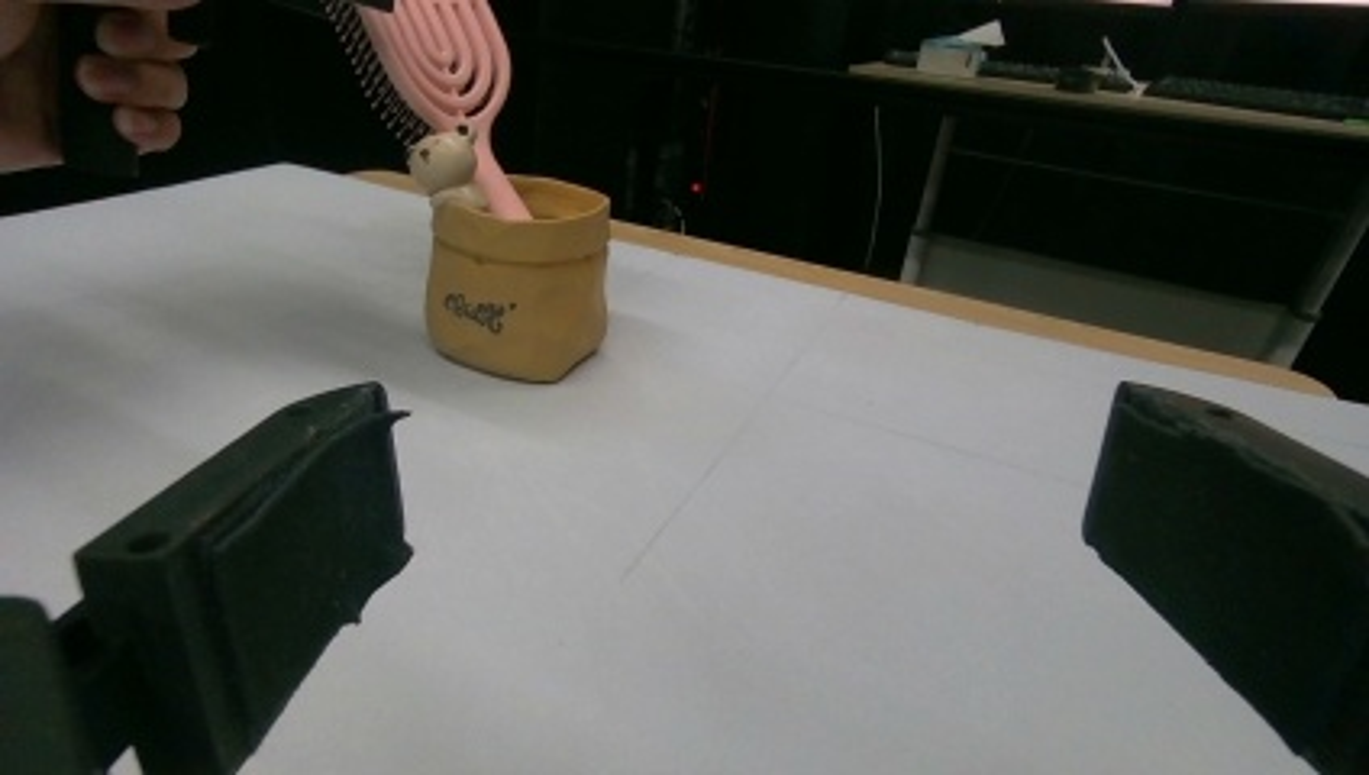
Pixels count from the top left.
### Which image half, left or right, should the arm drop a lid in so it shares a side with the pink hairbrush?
left

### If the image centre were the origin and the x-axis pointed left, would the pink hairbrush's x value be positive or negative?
positive

